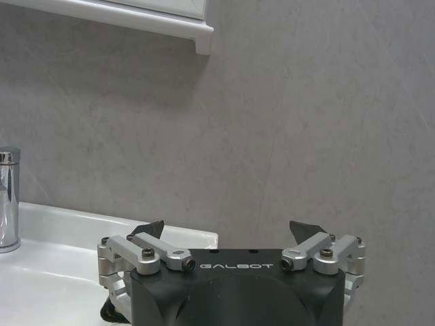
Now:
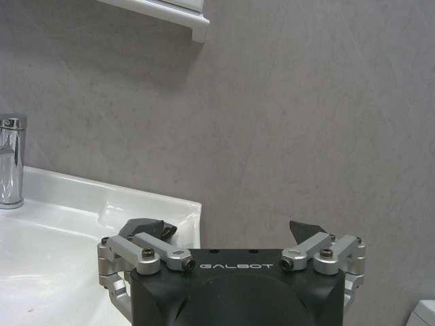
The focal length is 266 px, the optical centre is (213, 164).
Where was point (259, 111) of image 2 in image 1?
[276, 125]
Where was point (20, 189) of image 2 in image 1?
[16, 229]
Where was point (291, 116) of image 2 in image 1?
[314, 128]
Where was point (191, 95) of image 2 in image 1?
[199, 113]
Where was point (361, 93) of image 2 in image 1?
[392, 96]
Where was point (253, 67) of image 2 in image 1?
[266, 77]
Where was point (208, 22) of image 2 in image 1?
[211, 30]
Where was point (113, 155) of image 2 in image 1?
[117, 184]
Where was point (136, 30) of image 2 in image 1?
[135, 47]
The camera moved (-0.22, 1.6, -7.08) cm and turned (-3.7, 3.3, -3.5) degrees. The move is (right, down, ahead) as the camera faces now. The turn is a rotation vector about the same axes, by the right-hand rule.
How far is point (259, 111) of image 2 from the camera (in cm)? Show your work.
In image 1: (276, 125)
Lens distortion: small
Corrected for the turn = (276, 125) rotated by (3.7, -3.3, 3.5) degrees = (263, 111)
Parallax in x = 263 - 259 = 4 px, too small to triangulate
Depth by eye ≈ 62.4 cm
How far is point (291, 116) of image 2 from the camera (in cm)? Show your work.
In image 1: (314, 128)
Lens distortion: small
Corrected for the turn = (314, 128) rotated by (3.7, -3.3, 3.5) degrees = (300, 117)
Parallax in x = 300 - 291 = 9 px, too small to triangulate
Depth by eye ≈ 63.2 cm
